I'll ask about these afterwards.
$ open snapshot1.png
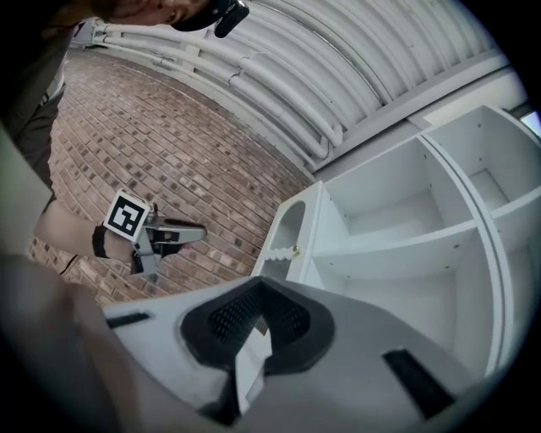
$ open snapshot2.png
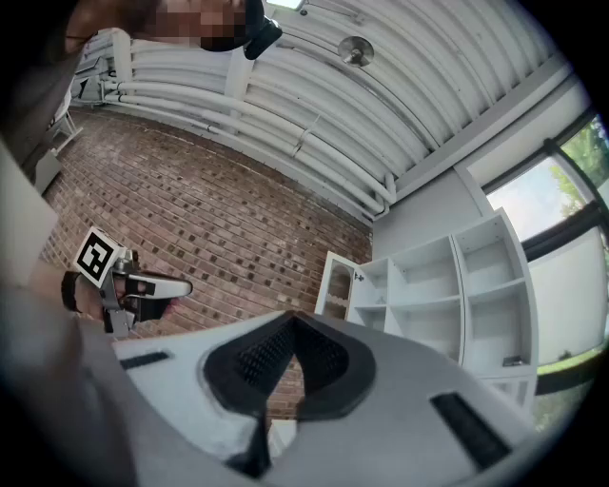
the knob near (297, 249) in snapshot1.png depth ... 379mm
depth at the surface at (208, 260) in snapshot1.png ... 571mm
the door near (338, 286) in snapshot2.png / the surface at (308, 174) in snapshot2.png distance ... 955mm
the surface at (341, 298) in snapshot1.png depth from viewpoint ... 67mm
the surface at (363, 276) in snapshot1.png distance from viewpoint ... 336mm
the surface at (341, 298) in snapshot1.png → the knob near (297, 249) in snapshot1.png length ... 320mm
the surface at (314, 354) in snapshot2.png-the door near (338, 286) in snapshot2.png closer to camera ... the surface at (314, 354) in snapshot2.png
